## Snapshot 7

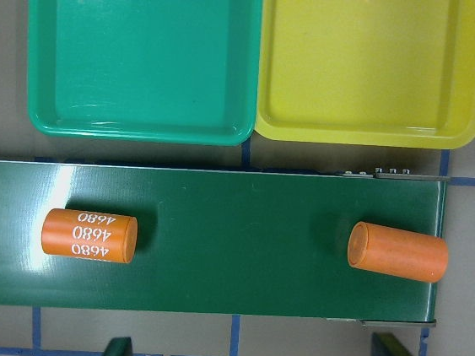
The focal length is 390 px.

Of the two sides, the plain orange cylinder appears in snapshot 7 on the right.
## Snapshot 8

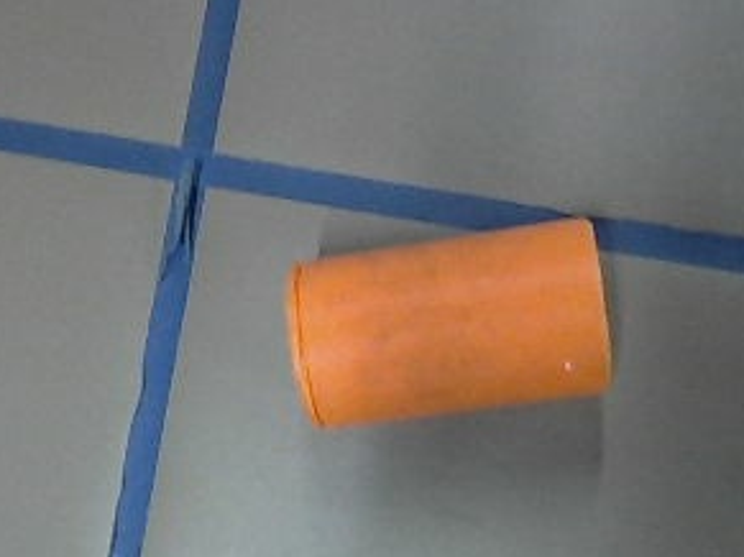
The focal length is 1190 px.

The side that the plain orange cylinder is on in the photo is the right.
